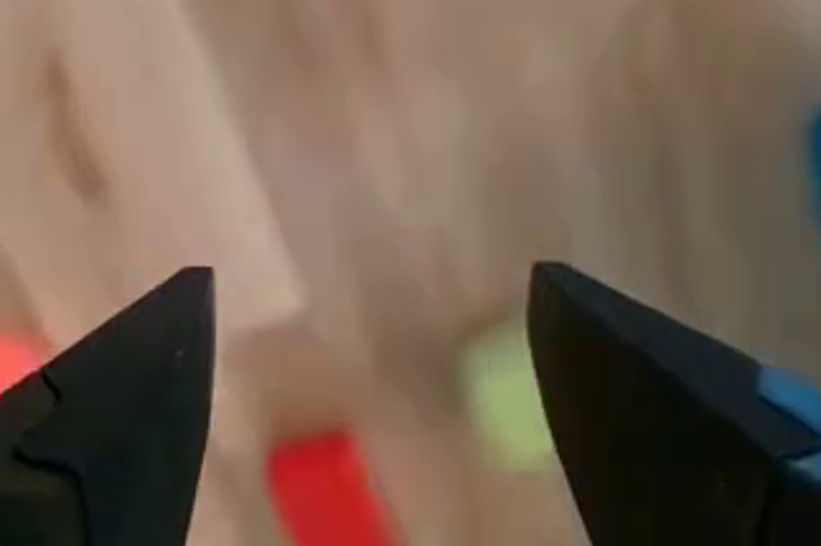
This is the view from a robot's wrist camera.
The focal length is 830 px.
<question>If this photo were rotated 90 degrees clockwise, would the bright red bar block at pixel (329,509) be above or below the yellow-green cube at pixel (499,366)?
[A] below
[B] above</question>
<answer>B</answer>
<question>If the bright red bar block at pixel (329,509) tows the yellow-green cube at pixel (499,366) behind it, which way is the pair heading in the image, left or right?
[A] left
[B] right</question>
<answer>A</answer>
